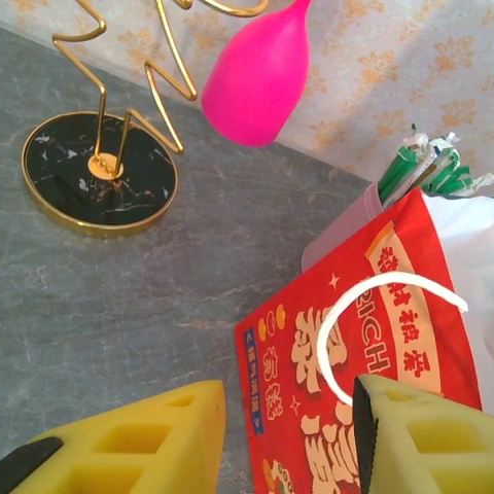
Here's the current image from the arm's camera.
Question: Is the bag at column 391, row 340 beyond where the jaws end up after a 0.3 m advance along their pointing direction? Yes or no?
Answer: no

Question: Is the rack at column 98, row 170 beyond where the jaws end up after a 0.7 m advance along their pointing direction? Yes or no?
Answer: no

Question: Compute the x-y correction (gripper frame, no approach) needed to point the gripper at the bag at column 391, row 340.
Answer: right: 60 mm, down: 79 mm

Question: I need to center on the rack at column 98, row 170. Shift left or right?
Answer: left

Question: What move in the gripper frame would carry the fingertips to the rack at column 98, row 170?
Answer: left: 203 mm, down: 40 mm, forward: 349 mm

